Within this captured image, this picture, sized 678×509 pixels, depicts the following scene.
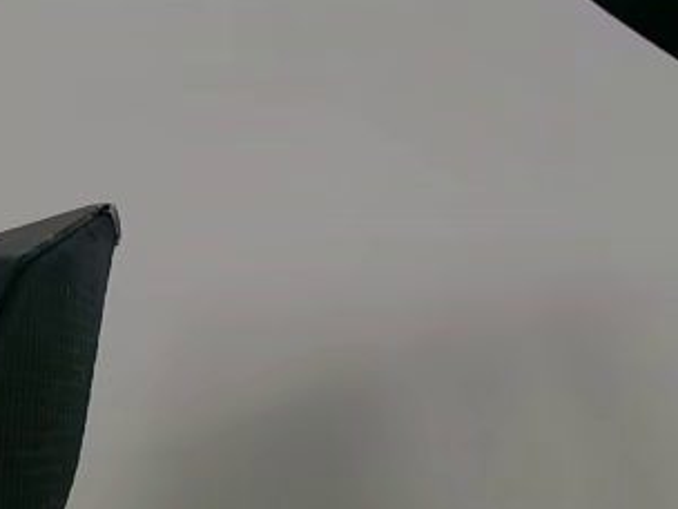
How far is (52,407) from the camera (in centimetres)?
8.2

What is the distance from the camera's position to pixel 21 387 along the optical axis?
7.4cm

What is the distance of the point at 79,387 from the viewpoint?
9.1 cm

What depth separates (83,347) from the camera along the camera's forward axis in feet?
0.303

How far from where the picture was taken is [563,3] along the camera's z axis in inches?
13.96
